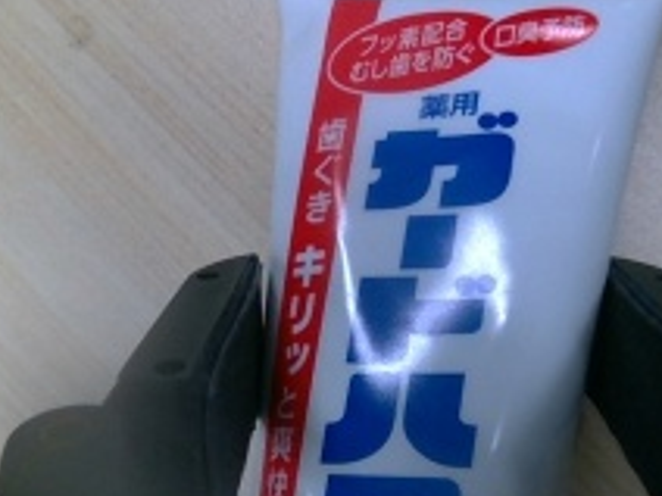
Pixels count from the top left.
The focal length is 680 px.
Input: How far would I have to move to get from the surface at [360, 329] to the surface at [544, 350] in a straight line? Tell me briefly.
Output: The Euclidean distance from the surface at [360, 329] to the surface at [544, 350] measures 0.022 meters.
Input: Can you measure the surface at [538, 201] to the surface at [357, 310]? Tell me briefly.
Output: Measured point to point, the surface at [538, 201] and the surface at [357, 310] are 0.025 meters apart.
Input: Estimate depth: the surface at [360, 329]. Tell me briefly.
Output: The distance from the camera to the surface at [360, 329] is 0.080 meters.
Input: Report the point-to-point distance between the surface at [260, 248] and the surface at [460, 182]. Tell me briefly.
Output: From the surface at [260, 248] to the surface at [460, 182] it is 0.051 meters.
